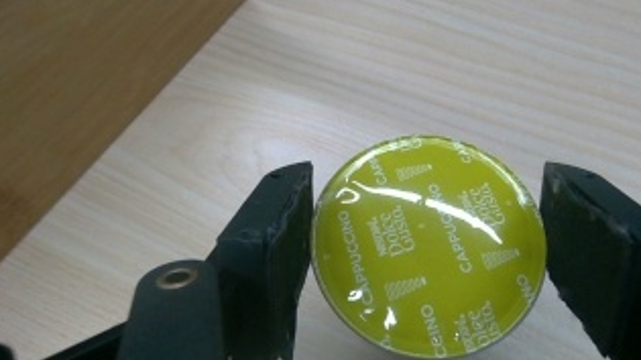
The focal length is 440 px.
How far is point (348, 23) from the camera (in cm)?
22.7
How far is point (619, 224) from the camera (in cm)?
6.9
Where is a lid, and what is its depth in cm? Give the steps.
Pixel: (428, 247)
Edges: (312, 247), (544, 247)
Size in pixels = 544 − 312 = 232 px
Real size ≈ 4.5 cm
Depth = focal length × real size ÷ size in pixels = 440 × 4.5 ÷ 232 = 8.5 cm
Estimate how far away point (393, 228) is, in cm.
8.5
